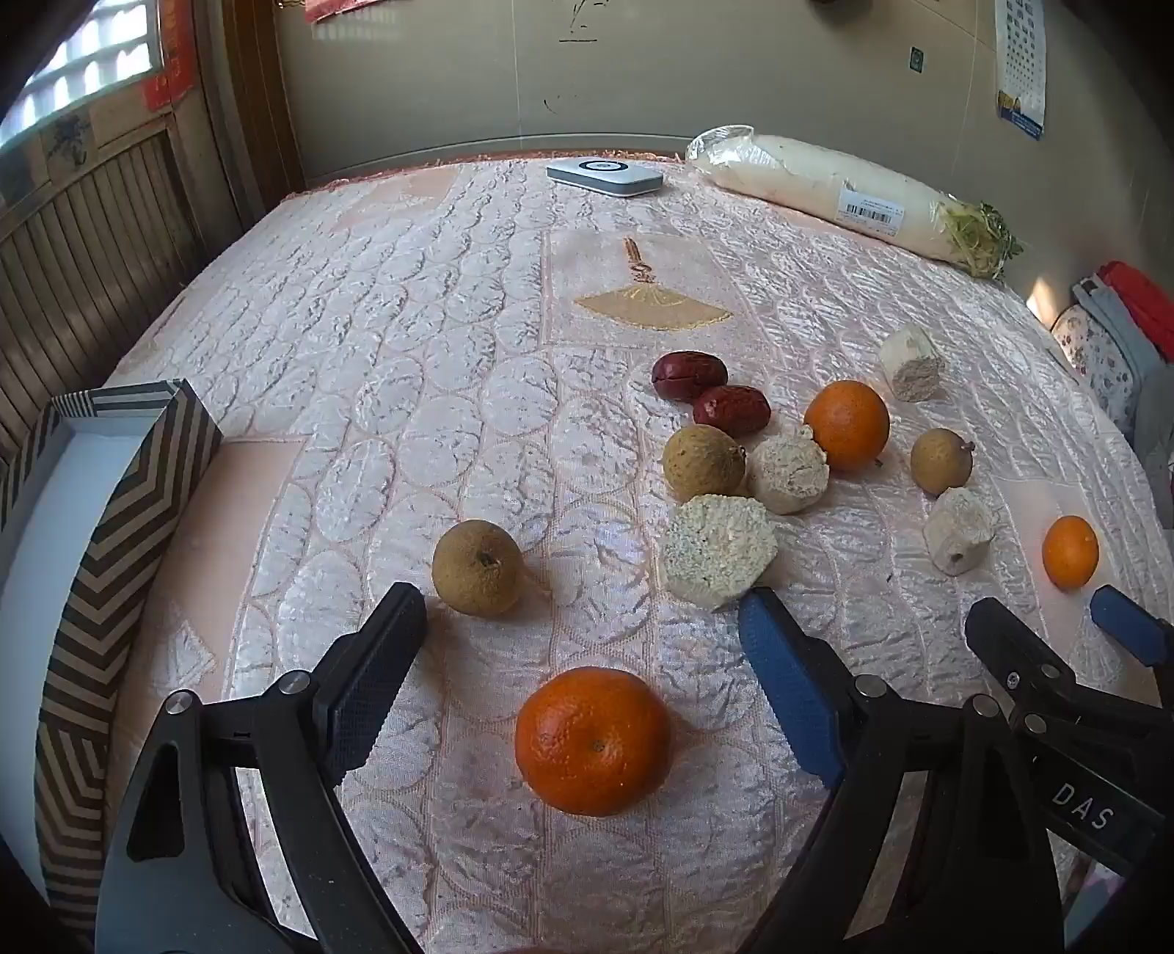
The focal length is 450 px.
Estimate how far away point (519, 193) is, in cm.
31.7
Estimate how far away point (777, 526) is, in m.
0.13
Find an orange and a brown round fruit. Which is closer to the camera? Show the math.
Orange: pixel (593, 737), depth ≈ 7.7 cm
Brown round fruit: pixel (475, 558), depth ≈ 10.5 cm
Compare the depths: 7.7 < 10.5
Answer: orange
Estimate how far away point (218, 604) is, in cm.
11.3
